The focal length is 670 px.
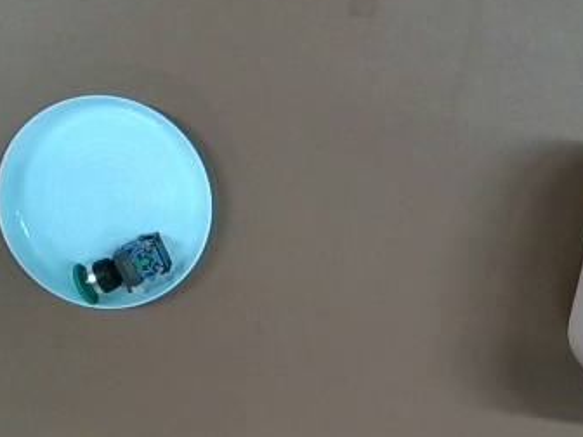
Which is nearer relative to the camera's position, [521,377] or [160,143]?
[160,143]

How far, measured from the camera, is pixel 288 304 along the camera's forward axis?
23.84 inches

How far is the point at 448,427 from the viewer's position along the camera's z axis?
2.065ft

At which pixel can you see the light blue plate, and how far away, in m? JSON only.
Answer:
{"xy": [75, 172], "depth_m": 0.579}

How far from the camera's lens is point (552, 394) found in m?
0.623

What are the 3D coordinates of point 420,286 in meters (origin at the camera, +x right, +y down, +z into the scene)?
(0.115, 0.061, 0.603)

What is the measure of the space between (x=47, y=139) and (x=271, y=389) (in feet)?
0.983

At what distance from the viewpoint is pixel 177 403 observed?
0.624 meters

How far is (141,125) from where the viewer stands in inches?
22.41

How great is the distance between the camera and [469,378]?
620 mm

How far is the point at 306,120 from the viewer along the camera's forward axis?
1.882 feet

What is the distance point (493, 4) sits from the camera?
556 mm

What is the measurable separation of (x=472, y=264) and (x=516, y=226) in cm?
5.0

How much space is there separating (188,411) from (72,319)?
137mm

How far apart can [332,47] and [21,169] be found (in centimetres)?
28.4

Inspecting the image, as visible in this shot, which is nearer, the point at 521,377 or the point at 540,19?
the point at 540,19

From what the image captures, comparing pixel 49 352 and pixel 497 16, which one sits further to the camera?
pixel 49 352

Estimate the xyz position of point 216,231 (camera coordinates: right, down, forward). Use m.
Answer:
(-0.067, 0.012, 0.592)
